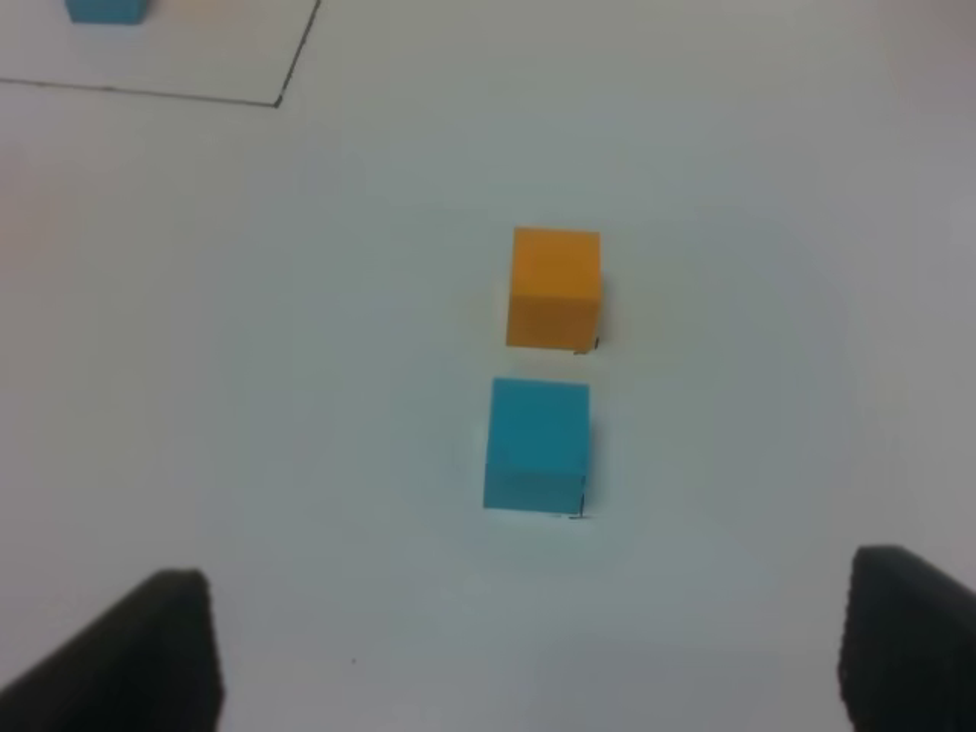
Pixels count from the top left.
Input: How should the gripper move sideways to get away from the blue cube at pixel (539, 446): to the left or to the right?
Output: Left.
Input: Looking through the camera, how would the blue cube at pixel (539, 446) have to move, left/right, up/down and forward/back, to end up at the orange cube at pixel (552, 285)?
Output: 0.008 meters to the right, then 0.067 meters up, then 0.044 meters forward.
